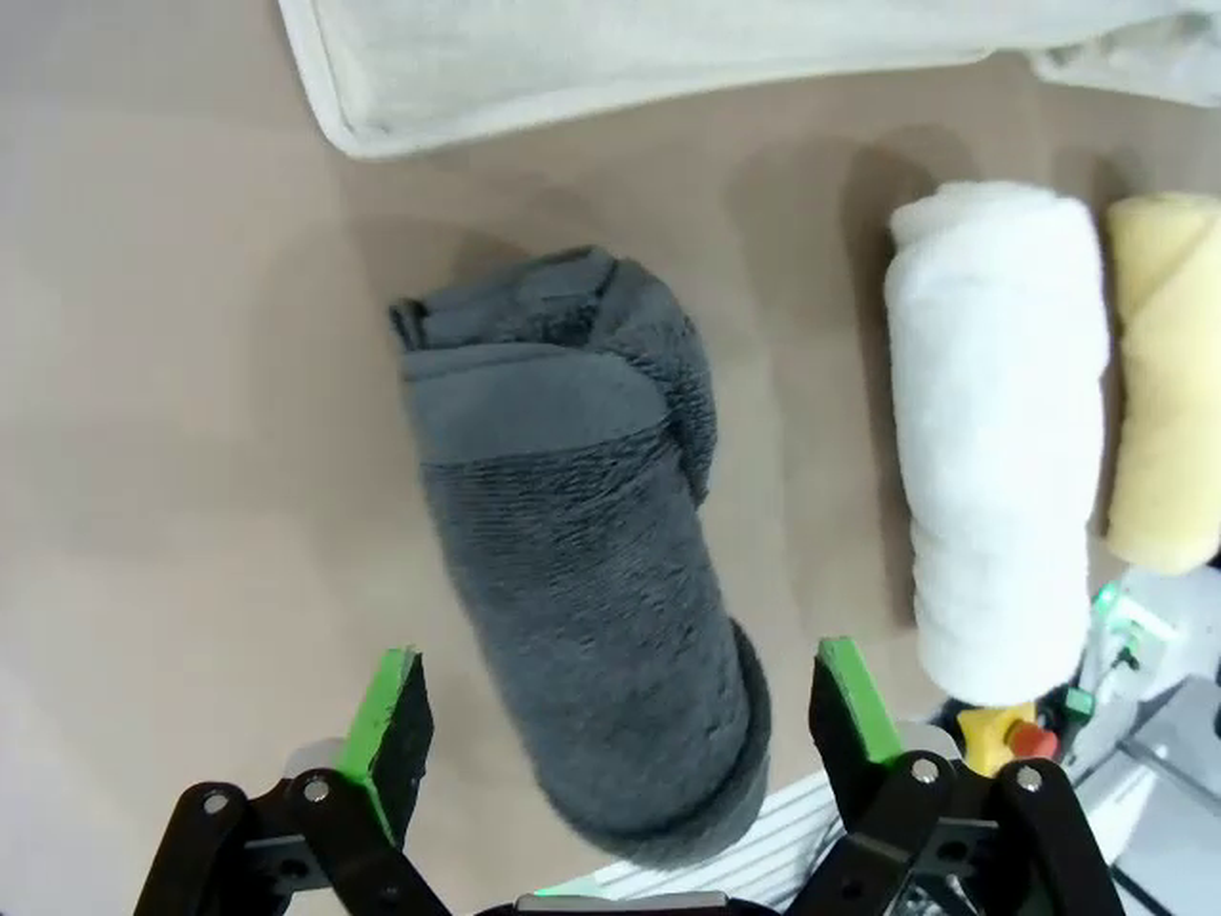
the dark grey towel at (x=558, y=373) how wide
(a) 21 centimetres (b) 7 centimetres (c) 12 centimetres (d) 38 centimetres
(b)
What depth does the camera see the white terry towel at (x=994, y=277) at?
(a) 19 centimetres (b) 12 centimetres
(a)
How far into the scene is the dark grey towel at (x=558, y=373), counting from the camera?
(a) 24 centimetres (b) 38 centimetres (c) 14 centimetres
(c)
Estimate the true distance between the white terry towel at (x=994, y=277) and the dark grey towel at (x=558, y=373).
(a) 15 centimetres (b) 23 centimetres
(a)
